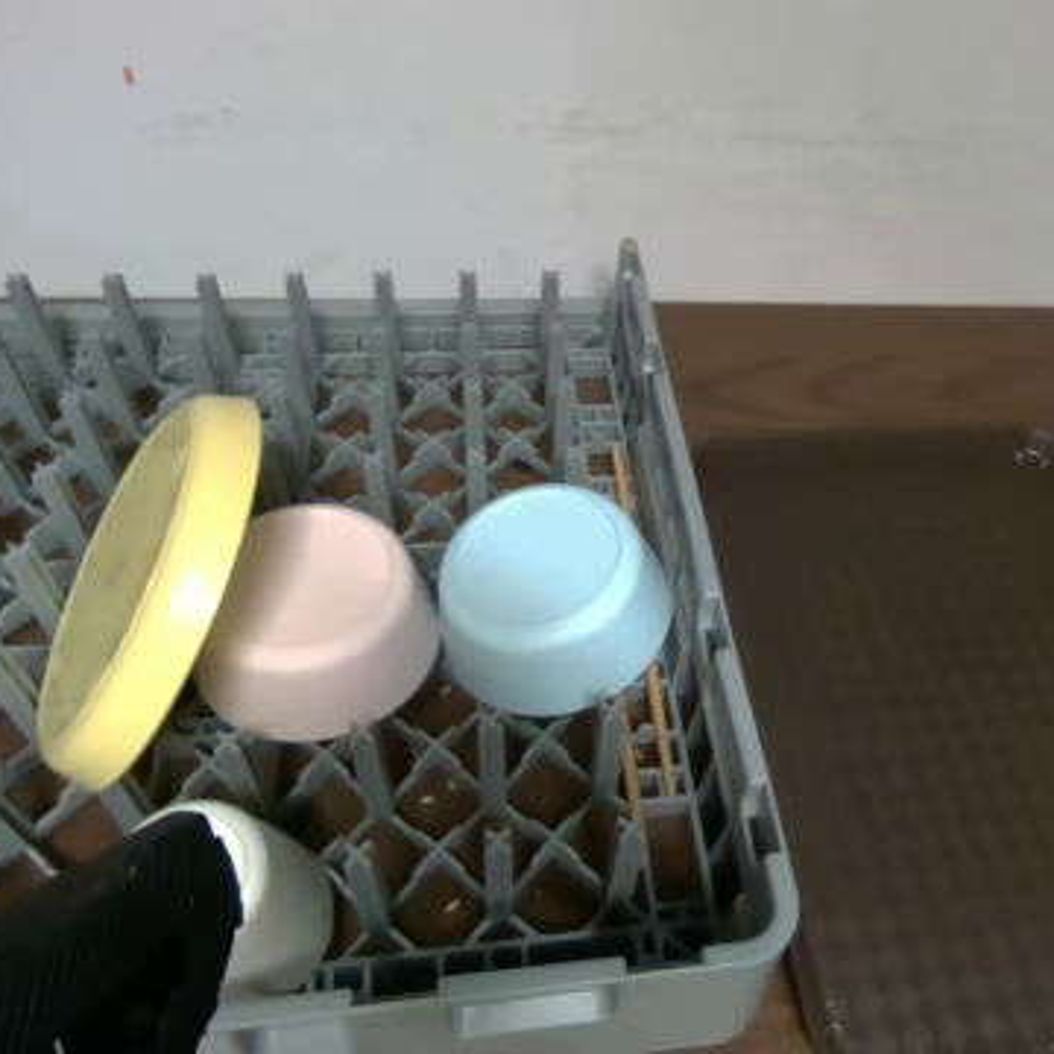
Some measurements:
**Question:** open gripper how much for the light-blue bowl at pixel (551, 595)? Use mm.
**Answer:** Around 109 millimeters, I'd say.

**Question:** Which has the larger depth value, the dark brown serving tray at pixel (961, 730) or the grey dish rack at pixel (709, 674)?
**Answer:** That's the dark brown serving tray.

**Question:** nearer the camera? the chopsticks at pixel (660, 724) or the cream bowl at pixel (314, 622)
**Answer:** It looks like the cream bowl is nearer.

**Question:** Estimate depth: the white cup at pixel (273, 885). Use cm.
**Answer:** Maybe 35 centimeters.

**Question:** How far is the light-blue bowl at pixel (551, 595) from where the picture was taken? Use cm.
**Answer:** I'd estimate 44 centimeters.

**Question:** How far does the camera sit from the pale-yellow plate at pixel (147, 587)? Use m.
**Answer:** Close to 0.36 meters.

